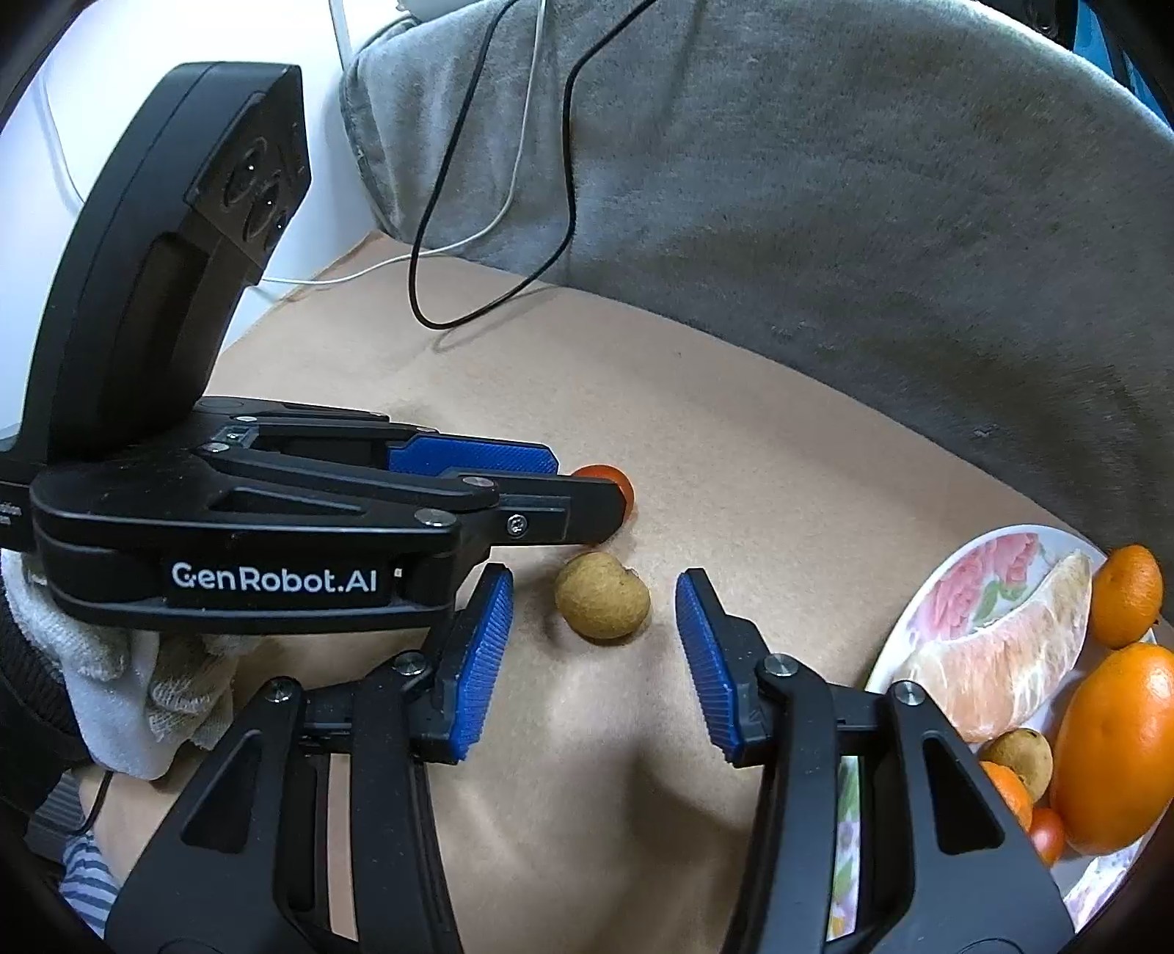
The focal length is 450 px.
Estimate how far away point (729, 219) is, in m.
0.166
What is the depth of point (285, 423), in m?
0.112
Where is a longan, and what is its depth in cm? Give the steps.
Position in the image: (602, 605)
Opposite edges: (566, 564), (635, 632)
Span in the image = √((635 − 566)² + (632 − 564)²) = 97 px
True span ≈ 2.8 cm
Distance from the camera = focal length × true span ÷ span in the image = 450 × 2.8 ÷ 97 = 13.0 cm
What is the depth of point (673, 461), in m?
0.171
